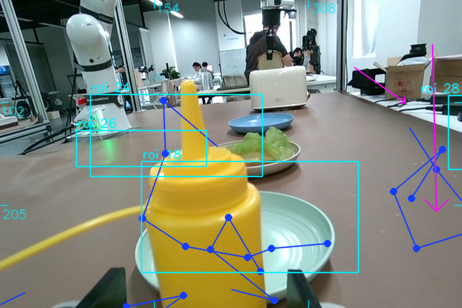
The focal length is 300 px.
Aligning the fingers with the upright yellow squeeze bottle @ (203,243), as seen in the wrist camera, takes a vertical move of 4.2 centimetres up.
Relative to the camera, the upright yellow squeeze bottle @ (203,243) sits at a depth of 9.9 centimetres.
